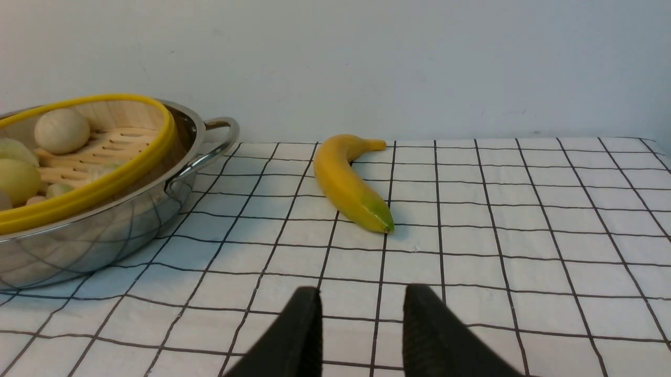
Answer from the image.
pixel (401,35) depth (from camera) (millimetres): 519
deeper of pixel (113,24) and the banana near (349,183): pixel (113,24)
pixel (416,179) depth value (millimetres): 505
